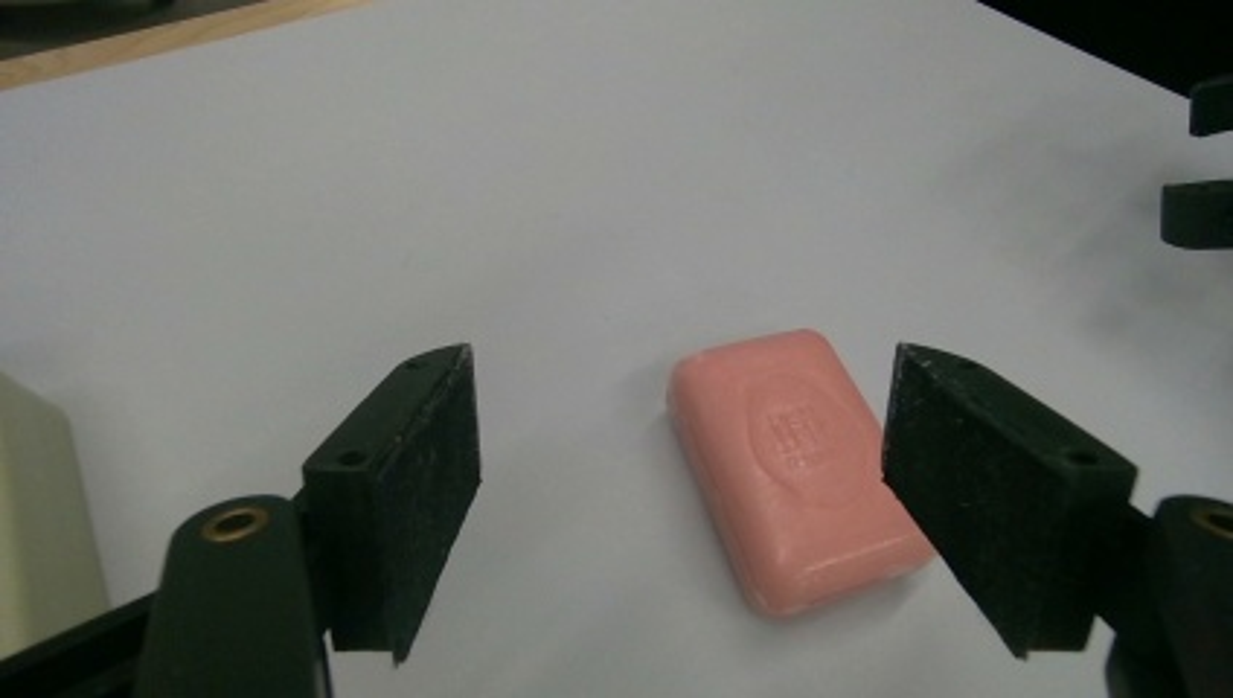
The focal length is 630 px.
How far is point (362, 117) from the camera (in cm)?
29.2
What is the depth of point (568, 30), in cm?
35.0
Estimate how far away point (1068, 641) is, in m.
0.07
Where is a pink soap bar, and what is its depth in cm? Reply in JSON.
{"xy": [772, 417], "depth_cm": 18.0}
